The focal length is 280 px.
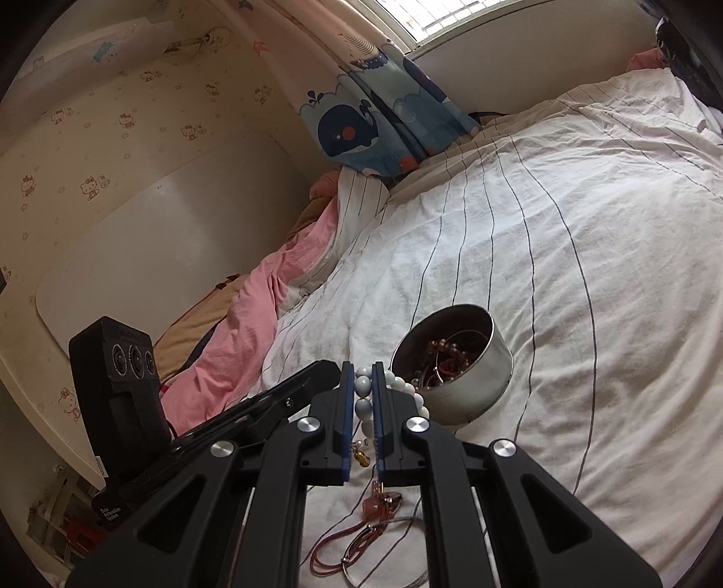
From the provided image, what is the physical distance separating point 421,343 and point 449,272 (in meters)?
0.151

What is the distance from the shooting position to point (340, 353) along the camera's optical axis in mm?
370

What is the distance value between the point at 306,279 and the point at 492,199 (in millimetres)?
484

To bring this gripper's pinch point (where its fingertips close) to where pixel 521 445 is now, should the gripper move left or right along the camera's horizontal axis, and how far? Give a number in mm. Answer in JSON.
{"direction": "right", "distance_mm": 105}

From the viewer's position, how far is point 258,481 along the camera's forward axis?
5.3 cm

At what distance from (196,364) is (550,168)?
2.565 ft

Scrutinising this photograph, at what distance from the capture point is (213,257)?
0.925 m

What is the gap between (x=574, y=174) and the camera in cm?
33.4

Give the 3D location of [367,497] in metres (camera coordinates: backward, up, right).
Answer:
(-0.188, -0.157, 0.004)

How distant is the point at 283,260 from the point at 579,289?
0.646 metres

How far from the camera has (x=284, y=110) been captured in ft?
3.575

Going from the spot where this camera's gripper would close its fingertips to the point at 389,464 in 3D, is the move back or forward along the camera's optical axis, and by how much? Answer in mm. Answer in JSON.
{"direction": "back", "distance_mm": 63}

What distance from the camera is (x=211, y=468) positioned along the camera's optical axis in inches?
2.18

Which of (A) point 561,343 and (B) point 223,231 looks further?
(B) point 223,231

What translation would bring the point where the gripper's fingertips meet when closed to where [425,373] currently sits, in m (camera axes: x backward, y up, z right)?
(-0.122, -0.029, 0.058)

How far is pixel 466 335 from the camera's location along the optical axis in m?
0.240

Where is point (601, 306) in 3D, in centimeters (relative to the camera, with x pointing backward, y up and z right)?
(-16.1, -0.2, 18.9)

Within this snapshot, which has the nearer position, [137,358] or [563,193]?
[137,358]

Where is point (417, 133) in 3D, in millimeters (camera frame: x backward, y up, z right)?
(-828, 594, 190)

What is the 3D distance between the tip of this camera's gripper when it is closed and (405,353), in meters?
0.137

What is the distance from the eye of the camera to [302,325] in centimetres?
53.2

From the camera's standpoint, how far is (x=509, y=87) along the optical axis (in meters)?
0.654

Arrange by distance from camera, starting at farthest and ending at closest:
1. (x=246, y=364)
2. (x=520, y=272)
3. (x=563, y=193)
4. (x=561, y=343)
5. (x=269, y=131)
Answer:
(x=269, y=131), (x=246, y=364), (x=563, y=193), (x=520, y=272), (x=561, y=343)

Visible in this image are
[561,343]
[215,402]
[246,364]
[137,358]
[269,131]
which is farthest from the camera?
[269,131]

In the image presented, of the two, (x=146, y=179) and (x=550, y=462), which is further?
(x=146, y=179)

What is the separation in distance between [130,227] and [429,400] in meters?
1.059

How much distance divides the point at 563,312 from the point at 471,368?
0.328 feet
